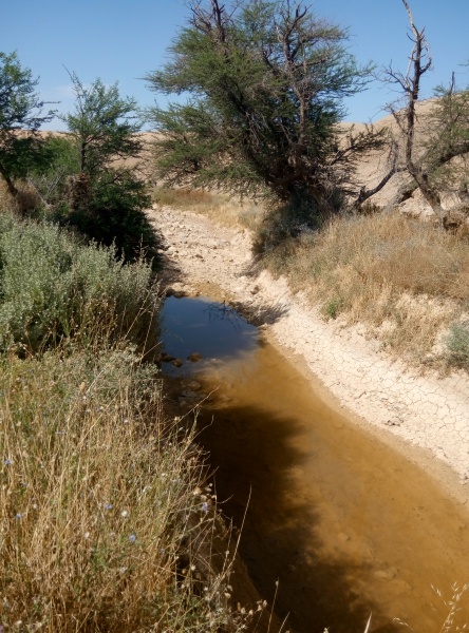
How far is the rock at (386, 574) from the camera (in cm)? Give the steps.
Edge pixels: (373, 572), (396, 574)
Actual size ≈ 21.6 cm
Apparent size = √((396 − 373)² + (574 − 572)²) = 23 px
Focal length ≈ 470 px
Depth = focal length × actual size ÷ apparent size = 470 × 21.6 ÷ 23 = 441.4 cm
